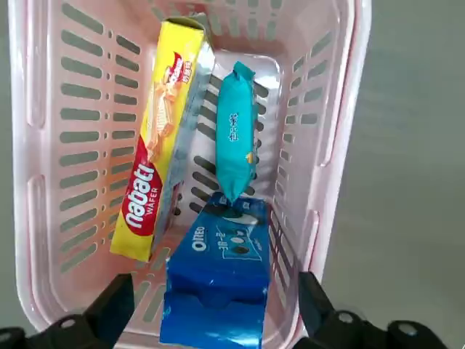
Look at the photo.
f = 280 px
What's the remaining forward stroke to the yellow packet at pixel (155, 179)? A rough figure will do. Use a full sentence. To be level with the yellow packet at pixel (155, 179), the gripper must still advance 76 millimetres.
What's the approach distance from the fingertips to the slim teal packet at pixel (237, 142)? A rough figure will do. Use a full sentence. Looking down the gripper's axis, the fingertips are behind the slim teal packet at pixel (237, 142) by 121 millimetres.
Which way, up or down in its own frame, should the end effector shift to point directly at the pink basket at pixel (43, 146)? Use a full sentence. To aim directly at the pink basket at pixel (43, 146), the end effector must shift, in its own frame, up.
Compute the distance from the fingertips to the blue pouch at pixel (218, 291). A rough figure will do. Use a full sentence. Distance from the claw tips to the blue pouch at pixel (218, 291) is estimated at 10 millimetres.
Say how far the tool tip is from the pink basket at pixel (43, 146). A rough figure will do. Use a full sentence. The separation between the fingertips and the pink basket at pixel (43, 146) measures 139 millimetres.
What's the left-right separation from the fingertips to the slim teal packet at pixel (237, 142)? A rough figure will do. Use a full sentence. Laterally, the slim teal packet at pixel (237, 142) lies away from the gripper tips by 12 millimetres right.
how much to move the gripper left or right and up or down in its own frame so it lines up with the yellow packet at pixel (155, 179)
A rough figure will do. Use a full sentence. Aligning the claw with the yellow packet at pixel (155, 179) in the gripper frame takes 54 millimetres left and 43 millimetres up.
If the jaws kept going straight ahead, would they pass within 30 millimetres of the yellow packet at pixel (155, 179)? no
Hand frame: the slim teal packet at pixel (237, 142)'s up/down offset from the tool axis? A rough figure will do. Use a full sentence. The gripper's vertical error to the slim teal packet at pixel (237, 142), expressed in its own frame, is 73 millimetres up.
